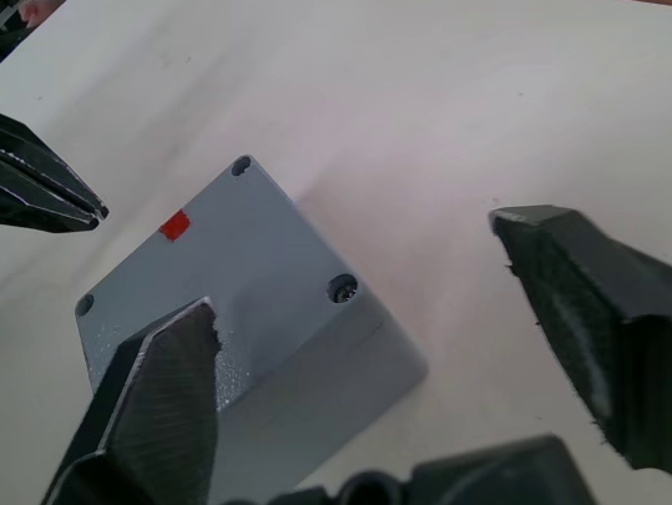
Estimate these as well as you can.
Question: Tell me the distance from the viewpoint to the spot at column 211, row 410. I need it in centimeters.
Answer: Somewhere near 9.2 cm.

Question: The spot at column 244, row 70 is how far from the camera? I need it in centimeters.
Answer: The depth is 26.6 cm.

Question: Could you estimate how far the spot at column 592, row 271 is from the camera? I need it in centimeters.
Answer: 7.0 cm or so.

